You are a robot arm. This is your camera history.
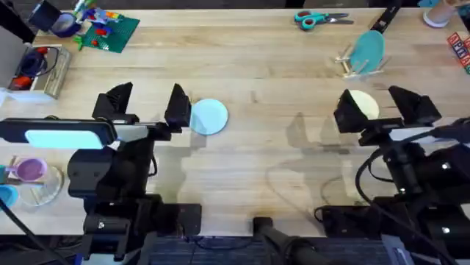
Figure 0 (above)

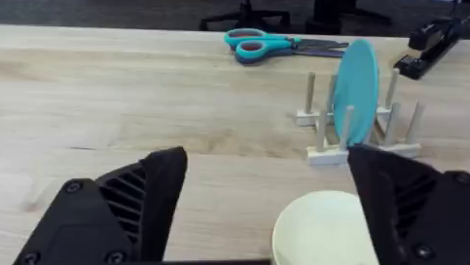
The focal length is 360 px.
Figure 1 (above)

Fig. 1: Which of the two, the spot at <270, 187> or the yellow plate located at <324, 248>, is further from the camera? The spot at <270, 187> is deeper.
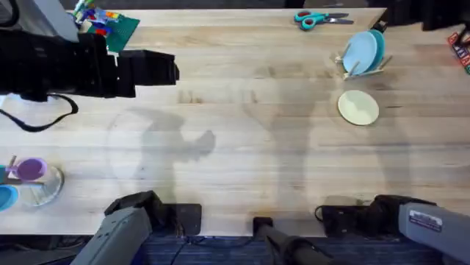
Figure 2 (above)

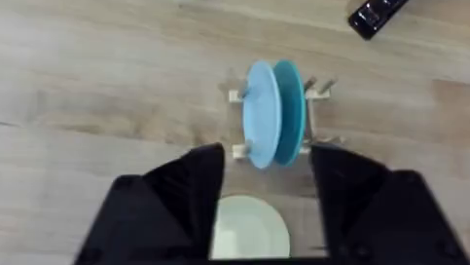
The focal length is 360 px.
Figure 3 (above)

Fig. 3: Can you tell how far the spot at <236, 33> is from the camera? Depth: 45.8 centimeters.
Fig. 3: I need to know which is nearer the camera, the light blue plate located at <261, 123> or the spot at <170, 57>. Going with the light blue plate located at <261, 123>.
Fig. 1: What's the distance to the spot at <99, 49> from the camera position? The camera is 61.5 centimeters from the spot at <99, 49>.
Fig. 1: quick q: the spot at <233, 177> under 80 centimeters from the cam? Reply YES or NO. YES.
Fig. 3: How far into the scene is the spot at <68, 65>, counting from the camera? It's roughly 43.4 centimeters from the lens.
